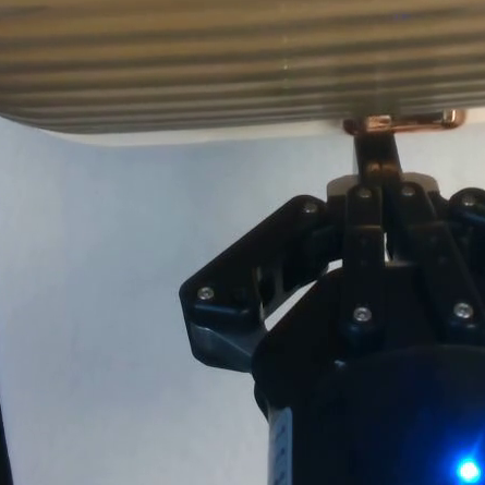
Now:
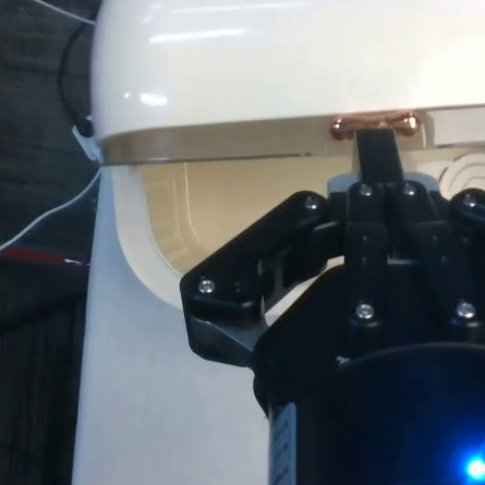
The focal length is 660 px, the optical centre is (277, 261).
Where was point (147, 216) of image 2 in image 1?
out of view
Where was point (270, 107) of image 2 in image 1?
out of view
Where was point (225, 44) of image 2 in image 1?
out of view
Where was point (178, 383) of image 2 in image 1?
[106, 212]
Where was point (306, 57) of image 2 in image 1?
out of view
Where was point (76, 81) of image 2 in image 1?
out of view
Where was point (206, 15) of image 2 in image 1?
out of view
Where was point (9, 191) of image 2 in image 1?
out of view
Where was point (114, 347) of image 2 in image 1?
[6, 163]
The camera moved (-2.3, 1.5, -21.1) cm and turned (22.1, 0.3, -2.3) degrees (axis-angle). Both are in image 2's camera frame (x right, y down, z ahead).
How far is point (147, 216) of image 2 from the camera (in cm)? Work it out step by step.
Match in image 1: out of view, so can't triangulate
Estimated depth ≈ 47.4 cm
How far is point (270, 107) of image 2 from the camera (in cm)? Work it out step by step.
Match in image 1: out of view, so can't triangulate
Estimated depth ≈ 32.7 cm
